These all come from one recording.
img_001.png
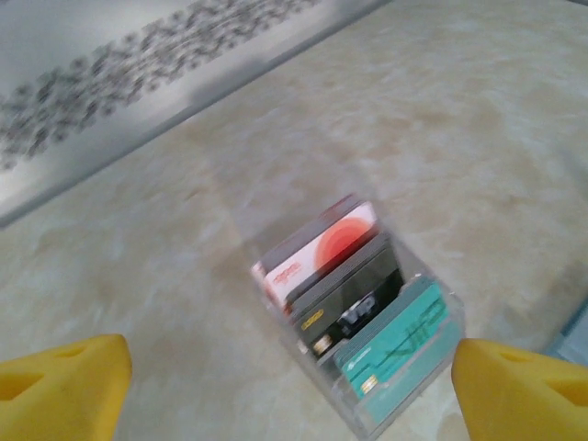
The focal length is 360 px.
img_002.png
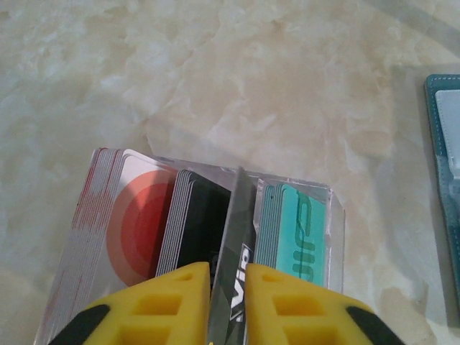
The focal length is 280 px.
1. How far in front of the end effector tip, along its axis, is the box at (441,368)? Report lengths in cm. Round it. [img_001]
around 12 centimeters
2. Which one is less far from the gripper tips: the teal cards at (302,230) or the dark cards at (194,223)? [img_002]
the dark cards
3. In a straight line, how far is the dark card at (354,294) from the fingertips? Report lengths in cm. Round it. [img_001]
around 16 centimeters
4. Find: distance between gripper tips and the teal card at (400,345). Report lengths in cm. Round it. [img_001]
around 17 centimeters
